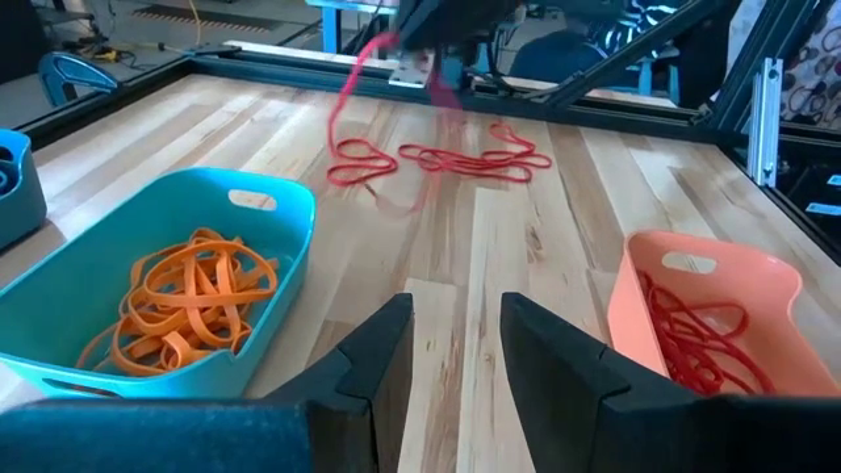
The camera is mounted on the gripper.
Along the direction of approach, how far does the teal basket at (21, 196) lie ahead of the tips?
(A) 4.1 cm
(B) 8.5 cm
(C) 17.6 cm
C
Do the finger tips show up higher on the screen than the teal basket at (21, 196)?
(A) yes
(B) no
B
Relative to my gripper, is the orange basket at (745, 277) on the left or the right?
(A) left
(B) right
B
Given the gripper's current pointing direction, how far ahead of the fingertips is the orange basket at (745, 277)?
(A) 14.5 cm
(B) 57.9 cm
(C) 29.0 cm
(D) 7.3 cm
A
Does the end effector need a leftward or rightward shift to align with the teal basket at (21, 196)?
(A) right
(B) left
B
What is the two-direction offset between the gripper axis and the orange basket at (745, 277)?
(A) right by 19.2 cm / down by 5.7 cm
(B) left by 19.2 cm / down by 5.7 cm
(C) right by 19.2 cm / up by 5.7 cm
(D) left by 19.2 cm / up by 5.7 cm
A
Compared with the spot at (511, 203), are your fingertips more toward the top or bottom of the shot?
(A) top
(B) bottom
B
